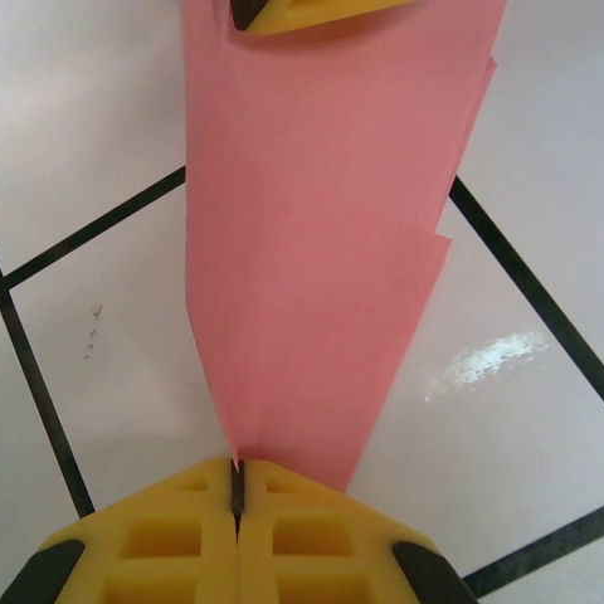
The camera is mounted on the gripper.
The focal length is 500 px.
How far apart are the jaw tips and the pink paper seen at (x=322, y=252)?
48mm
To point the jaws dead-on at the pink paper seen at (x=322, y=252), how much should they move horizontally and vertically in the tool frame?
16mm to the right / 38mm up
